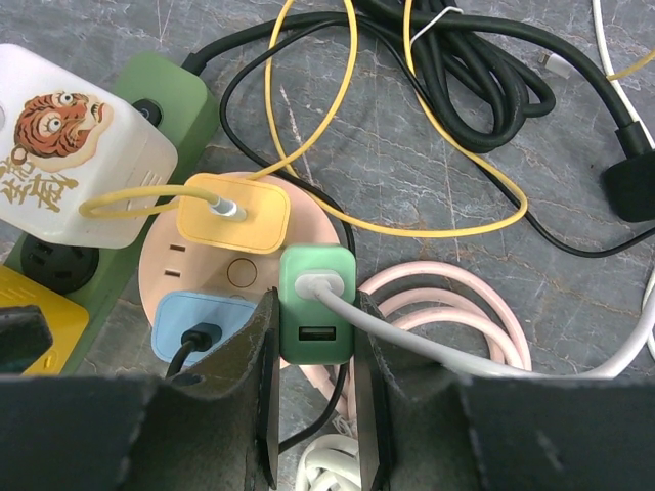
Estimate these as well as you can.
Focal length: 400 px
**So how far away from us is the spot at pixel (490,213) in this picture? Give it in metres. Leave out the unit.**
0.23

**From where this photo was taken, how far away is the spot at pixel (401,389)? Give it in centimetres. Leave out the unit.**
6

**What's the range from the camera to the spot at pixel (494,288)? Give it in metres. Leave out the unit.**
0.23

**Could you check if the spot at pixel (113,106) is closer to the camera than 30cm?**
yes

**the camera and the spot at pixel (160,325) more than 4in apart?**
yes

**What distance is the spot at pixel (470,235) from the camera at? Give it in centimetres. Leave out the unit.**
23

